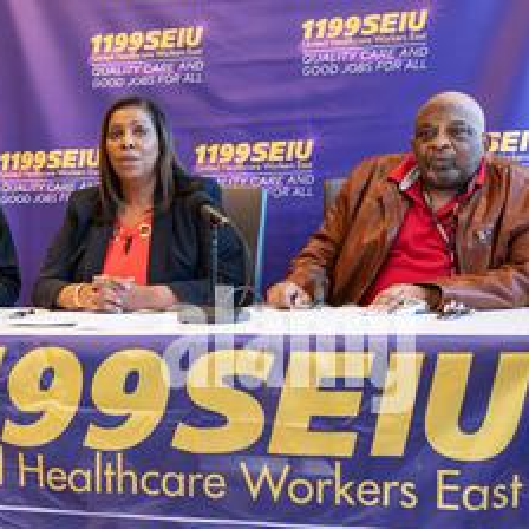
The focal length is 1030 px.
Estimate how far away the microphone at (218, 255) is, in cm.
201.6
